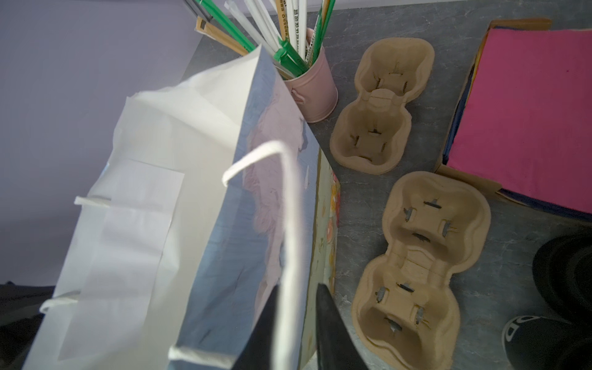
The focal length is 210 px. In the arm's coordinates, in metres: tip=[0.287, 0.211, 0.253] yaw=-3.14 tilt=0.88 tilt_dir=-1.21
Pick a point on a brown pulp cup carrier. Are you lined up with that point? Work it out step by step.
Brown pulp cup carrier: at (373, 126)
Going straight down, the gripper lands at: (361, 269)
Gap right in the image ≈ 0.041 m
Gap up in the image ≈ 0.203 m
Image right, in the arm's axes = (cos(yaw), sin(yaw)) = (cos(-3.14), sin(-3.14)) = (-1.000, -0.002)
Image up, in the arm's axes = (-sin(yaw), cos(yaw)) = (0.002, -1.000)
Move = gap right × image right + gap up × image up = 0.041 × (-1.000, -0.002) + 0.203 × (0.002, -1.000) = (-0.041, -0.203) m
New position = tip + move = (0.287, 0.211) + (-0.041, -0.203) = (0.246, 0.008) m
Length of the move = √((-0.041)² + (-0.203)²) = 0.207 m
Lined up (within 0.02 m)? 0.207 ≥ 0.02, so no
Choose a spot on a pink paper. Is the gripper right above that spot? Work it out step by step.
Pink paper: at (523, 140)
Going straight down, the gripper lands at: (361, 269)
Gap right in the image ≈ 0.197 m
Gap up in the image ≈ 0.132 m
Image right, in the arm's axes = (cos(yaw), sin(yaw)) = (cos(-3.14), sin(-3.14)) = (-1.000, -0.002)
Image up, in the arm's axes = (-sin(yaw), cos(yaw)) = (0.002, -1.000)
Move = gap right × image right + gap up × image up = 0.197 × (-1.000, -0.002) + 0.132 × (0.002, -1.000) = (-0.197, -0.132) m
New position = tip + move = (0.287, 0.211) + (-0.197, -0.132) = (0.090, 0.079) m
Length of the move = √((-0.197)² + (-0.132)²) = 0.237 m
Lined up (within 0.02 m)? 0.237 ≥ 0.02, so no
